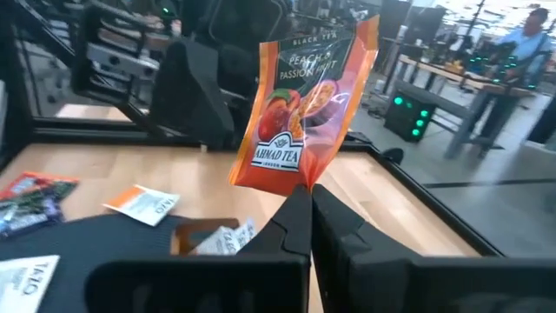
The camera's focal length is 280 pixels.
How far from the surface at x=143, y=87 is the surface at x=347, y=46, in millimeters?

They're about 142 mm apart.

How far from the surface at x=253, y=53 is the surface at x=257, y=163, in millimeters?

They're about 123 mm apart.

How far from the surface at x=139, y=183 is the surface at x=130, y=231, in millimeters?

They're about 114 mm apart.

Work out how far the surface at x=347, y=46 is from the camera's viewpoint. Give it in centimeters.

11.9 cm, roughly.

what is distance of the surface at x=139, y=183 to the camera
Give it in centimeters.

Approximately 45.8 cm.

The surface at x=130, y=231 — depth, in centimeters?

36.5 cm.

